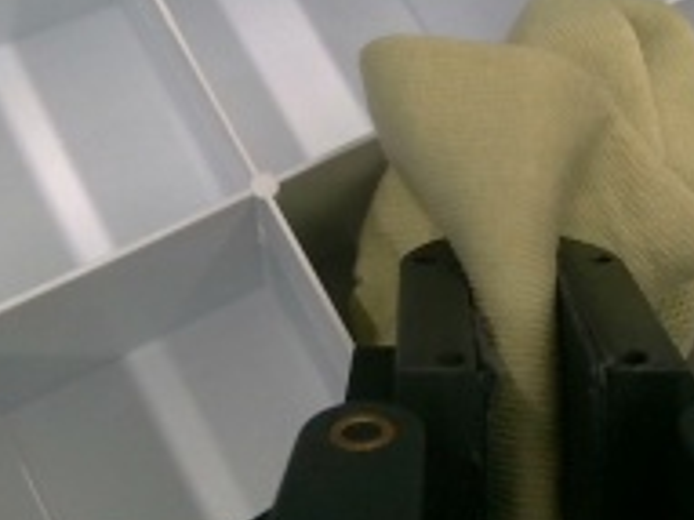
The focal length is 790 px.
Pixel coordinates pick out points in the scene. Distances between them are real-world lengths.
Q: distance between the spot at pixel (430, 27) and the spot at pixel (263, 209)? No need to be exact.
8 centimetres.

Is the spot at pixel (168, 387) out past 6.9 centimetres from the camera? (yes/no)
Yes.

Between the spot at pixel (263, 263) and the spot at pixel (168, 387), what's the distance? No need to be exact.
3 centimetres.

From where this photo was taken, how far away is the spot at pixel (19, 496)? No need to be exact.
15 centimetres.

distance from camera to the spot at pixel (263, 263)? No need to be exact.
15 centimetres.

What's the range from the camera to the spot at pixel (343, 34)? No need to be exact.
18 centimetres.

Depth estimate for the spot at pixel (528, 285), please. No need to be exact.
8 centimetres.

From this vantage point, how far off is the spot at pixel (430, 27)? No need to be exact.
18 centimetres.

